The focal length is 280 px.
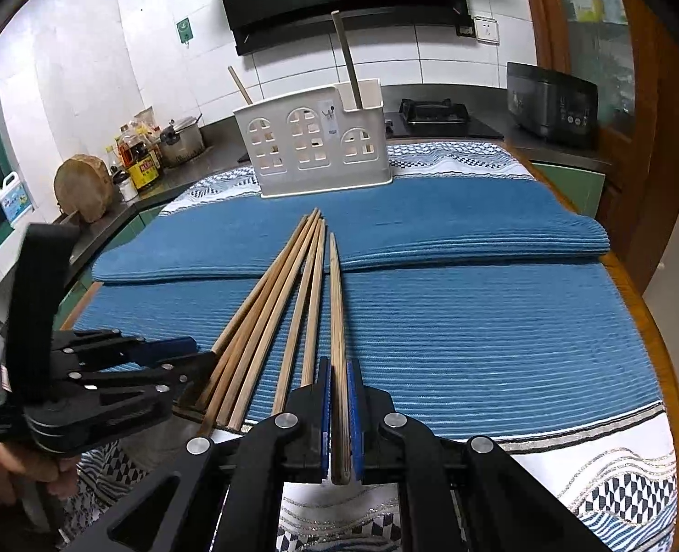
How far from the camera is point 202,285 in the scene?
10.98 inches

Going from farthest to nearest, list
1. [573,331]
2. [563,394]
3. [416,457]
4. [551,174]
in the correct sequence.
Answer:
[551,174] → [573,331] → [563,394] → [416,457]

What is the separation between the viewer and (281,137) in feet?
1.087

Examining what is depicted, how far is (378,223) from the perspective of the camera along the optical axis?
28.9 centimetres

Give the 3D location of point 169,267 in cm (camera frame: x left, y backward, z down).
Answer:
(20.3, -29.5, -1.3)

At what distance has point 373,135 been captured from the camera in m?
0.319

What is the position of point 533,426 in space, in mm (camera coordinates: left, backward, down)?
(-114, -118, 84)

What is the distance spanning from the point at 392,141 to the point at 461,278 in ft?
1.793

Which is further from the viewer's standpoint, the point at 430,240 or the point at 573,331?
the point at 430,240

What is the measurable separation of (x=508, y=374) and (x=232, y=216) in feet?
1.234

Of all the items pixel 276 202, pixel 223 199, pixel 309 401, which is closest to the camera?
pixel 309 401

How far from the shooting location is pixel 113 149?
0.812 meters

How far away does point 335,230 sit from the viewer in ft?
0.953

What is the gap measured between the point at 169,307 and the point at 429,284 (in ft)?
0.847

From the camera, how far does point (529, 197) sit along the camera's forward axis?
28.7cm

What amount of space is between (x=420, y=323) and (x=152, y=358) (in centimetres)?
20.0

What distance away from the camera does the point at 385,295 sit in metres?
0.221

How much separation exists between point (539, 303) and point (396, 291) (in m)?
0.119

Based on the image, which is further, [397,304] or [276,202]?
[276,202]

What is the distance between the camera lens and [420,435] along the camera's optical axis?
0.231 feet

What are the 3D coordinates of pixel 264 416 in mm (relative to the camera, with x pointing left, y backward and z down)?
(48, -158, 88)

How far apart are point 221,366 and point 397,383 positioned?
125 mm

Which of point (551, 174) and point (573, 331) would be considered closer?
point (573, 331)
